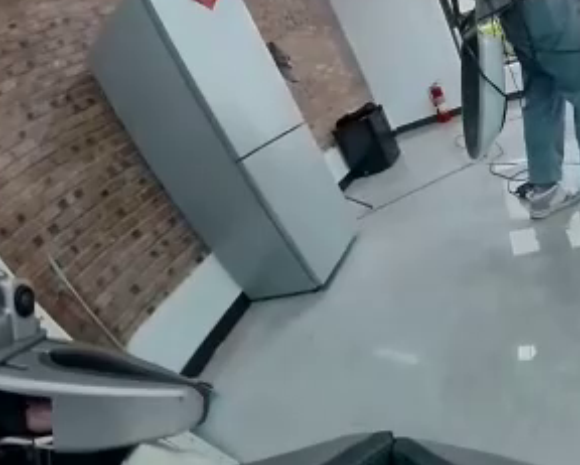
Length of the straight line joining the grey fridge at (214, 117) and pixel (407, 83) in meters? Just the number.
=> 3.01
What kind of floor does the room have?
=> The room has a smooth, shiny, pale grey floor that reflects the lights.
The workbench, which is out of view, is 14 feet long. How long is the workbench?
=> 14 feet
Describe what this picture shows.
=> A tilted view of a room shows a tall grey fridge against a brick-patterned wall, with a black bin, a fire extinguisher and a person standing in the background.
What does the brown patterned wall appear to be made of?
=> Brick, or a brick-look covering
closer one? the grey fridge at (214, 117) / pixel (413, 170)
=> grey fridge at (214, 117)
Tell me the distance from the viewpoint to pixel (182, 411). Use meters. Just the number.
=> 0.14
Need to know the nearer one: pixel (436, 200) or pixel (429, 7).
=> pixel (436, 200)
